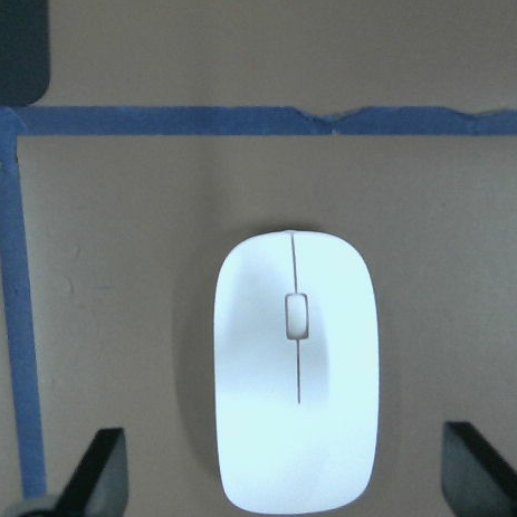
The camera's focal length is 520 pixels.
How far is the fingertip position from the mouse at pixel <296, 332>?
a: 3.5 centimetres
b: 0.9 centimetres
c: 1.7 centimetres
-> a
